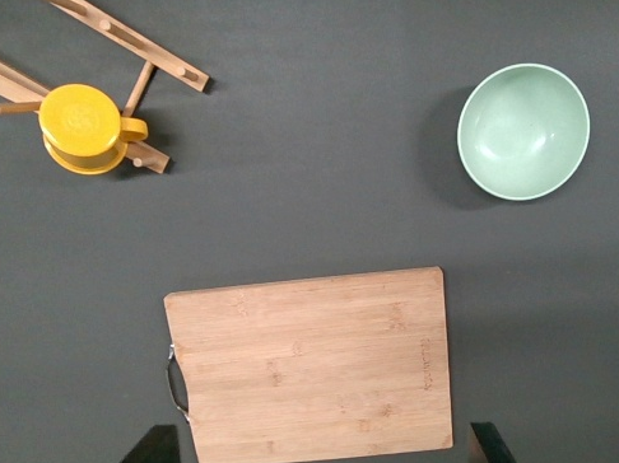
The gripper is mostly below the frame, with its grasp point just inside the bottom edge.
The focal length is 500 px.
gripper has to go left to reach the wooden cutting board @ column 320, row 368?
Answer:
yep
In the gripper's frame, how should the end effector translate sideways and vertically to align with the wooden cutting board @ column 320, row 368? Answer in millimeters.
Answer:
Move the gripper 35 millimeters left and 97 millimeters down.
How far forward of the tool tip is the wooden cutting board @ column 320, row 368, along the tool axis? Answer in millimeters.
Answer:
It's 430 millimeters.
